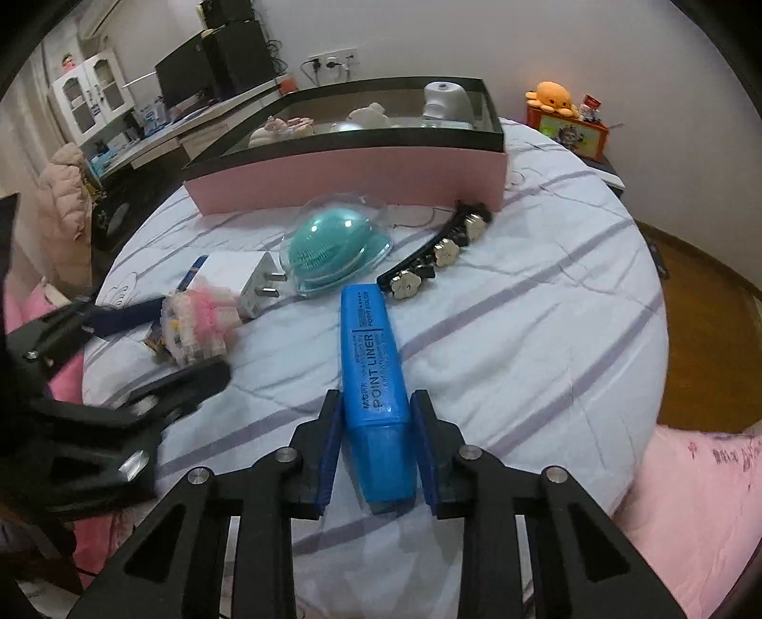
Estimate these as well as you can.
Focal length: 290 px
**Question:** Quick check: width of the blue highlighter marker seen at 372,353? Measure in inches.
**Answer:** ~1.0 in

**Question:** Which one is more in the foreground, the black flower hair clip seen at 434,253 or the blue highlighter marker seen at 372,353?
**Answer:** the blue highlighter marker

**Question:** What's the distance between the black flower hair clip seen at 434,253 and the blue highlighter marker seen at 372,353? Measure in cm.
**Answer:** ~6.8 cm

